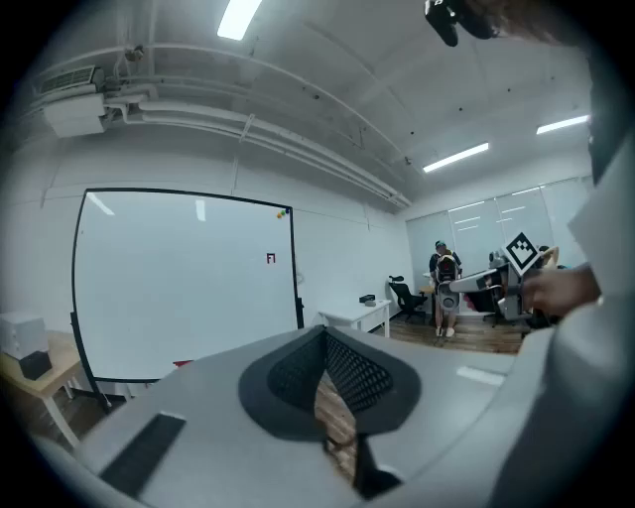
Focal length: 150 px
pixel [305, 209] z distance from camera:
214 cm
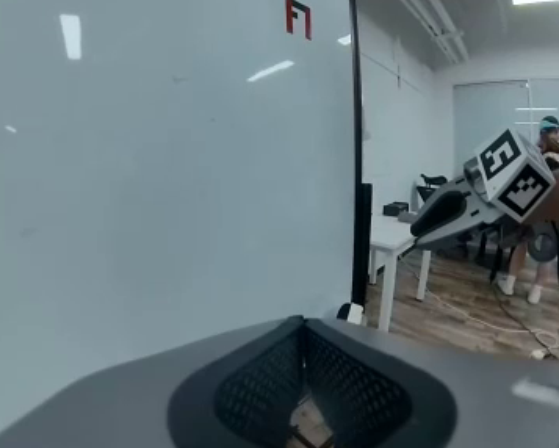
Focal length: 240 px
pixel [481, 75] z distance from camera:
224 cm
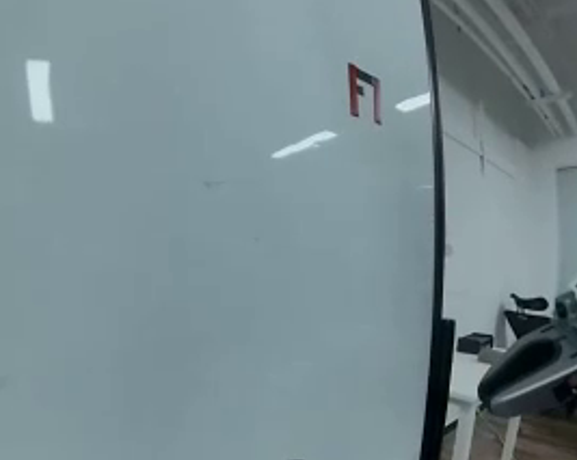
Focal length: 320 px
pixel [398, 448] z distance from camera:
33 cm
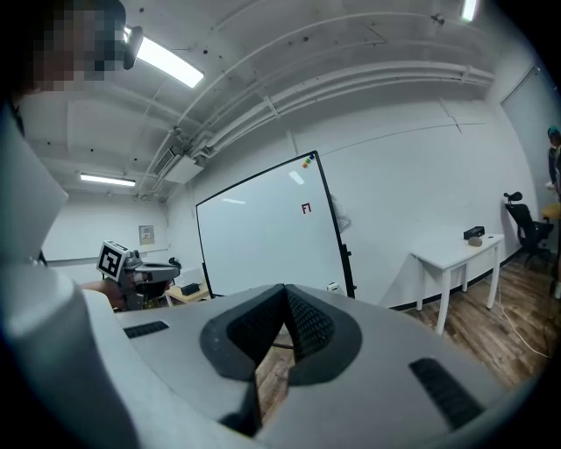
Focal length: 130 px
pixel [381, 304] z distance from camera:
121 cm
